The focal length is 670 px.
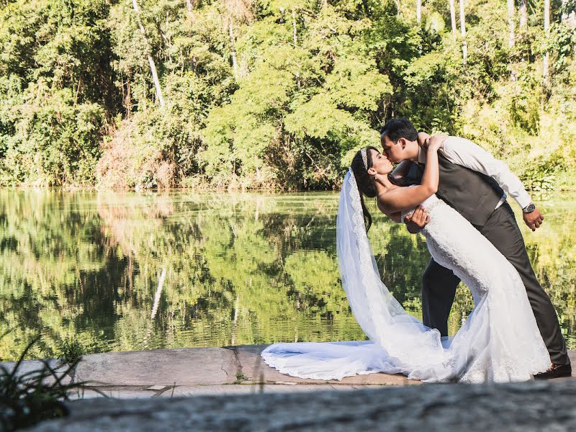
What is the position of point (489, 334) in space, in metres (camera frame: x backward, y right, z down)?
(-3.61, 1.08, 0.64)

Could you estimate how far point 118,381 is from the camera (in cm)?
339

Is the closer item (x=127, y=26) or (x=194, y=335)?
(x=194, y=335)

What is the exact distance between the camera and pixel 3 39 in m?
30.2

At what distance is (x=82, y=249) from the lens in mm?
10965

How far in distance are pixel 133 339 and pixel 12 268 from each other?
451cm

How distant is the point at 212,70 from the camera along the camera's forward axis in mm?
28816

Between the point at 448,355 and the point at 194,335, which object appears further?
the point at 194,335

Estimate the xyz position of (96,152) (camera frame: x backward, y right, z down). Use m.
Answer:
(-30.74, -8.79, -2.92)

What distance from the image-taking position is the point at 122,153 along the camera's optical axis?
2776 cm

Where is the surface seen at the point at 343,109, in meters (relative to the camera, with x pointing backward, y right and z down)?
(-22.86, 1.88, -3.64)

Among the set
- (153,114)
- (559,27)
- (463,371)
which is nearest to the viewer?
(463,371)

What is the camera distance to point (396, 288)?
7.63 m

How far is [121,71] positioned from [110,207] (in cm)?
1610

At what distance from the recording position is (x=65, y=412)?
3.24 ft

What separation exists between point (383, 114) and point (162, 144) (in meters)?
8.75

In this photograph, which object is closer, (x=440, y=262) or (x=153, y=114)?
(x=440, y=262)

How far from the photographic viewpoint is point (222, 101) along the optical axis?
92.3ft

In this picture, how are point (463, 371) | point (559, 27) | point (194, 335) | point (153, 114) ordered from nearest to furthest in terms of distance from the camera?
point (463, 371) < point (194, 335) < point (559, 27) < point (153, 114)

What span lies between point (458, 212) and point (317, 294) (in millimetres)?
3609

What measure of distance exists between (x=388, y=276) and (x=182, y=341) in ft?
11.4

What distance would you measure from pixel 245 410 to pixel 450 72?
24.7 meters

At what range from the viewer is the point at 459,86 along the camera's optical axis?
2421 centimetres
